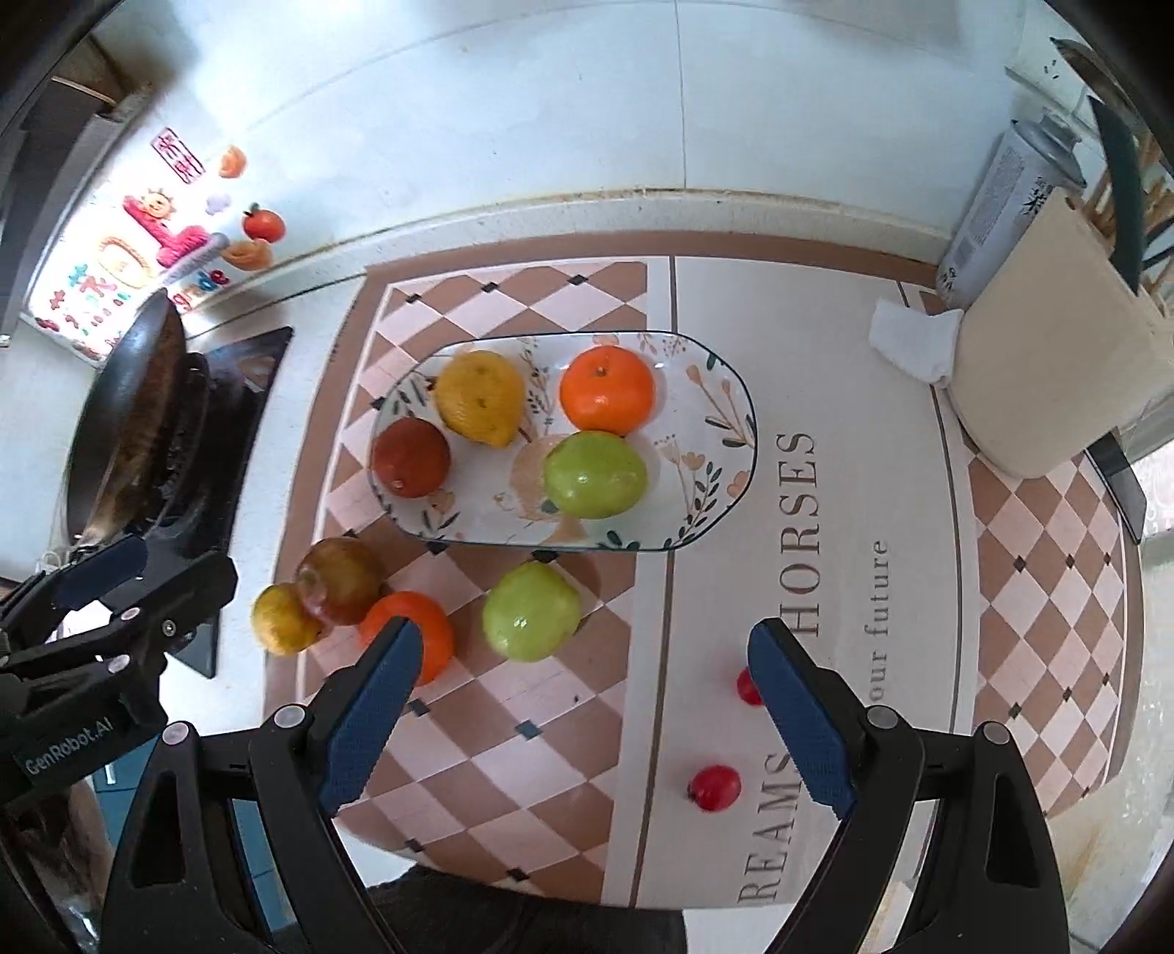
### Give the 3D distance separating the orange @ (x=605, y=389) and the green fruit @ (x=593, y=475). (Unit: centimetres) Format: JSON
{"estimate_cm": 5.6}

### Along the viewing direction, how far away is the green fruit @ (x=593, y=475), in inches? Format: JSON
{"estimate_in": 10.0}

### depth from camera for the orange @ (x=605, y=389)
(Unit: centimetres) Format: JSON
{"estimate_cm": 27.0}

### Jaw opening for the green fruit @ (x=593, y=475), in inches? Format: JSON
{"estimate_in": 2.3}

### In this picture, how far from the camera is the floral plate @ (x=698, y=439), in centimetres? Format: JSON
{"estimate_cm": 29.8}

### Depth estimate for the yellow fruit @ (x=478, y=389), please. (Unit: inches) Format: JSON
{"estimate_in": 10.7}

